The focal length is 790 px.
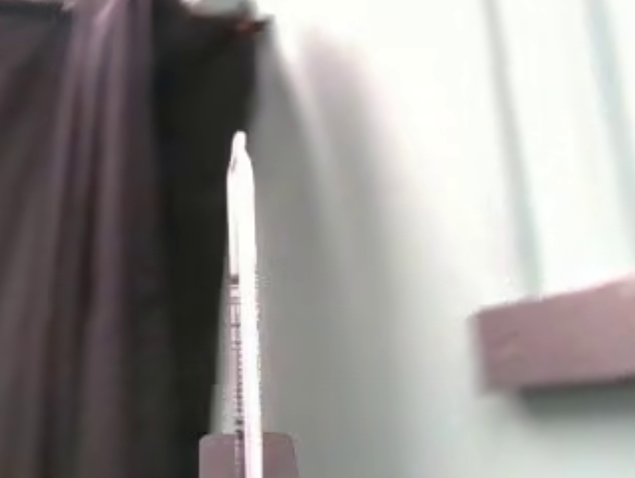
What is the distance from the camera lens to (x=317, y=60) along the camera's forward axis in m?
1.280

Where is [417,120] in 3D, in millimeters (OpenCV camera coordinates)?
(130, -159, 1066)

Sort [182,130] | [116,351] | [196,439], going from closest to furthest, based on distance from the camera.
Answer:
[116,351] → [196,439] → [182,130]

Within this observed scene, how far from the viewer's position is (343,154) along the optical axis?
1.195 meters

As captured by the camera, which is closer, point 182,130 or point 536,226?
point 536,226

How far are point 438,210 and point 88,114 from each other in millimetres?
524

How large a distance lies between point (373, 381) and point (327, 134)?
0.389 metres

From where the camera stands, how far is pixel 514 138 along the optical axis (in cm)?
91.8

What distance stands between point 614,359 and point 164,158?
0.811m

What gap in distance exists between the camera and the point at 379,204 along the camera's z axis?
1.114 m

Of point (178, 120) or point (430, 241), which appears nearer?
point (430, 241)

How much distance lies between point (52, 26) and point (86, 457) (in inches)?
30.44

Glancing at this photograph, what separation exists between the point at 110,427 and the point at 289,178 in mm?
543

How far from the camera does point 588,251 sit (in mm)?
826

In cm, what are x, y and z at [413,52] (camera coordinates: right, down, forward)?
(12.8, -25.4, 108.1)

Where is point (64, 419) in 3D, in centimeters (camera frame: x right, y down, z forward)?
(-33.0, 23.7, 101.0)

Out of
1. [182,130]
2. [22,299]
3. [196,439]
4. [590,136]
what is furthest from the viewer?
[182,130]

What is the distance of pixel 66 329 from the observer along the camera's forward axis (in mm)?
1038

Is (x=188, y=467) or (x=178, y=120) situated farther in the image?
(x=178, y=120)

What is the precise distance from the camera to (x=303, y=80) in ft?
4.300

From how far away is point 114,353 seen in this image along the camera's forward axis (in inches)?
38.02

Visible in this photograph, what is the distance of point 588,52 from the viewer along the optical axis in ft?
2.775

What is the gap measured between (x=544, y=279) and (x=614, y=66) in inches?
8.94
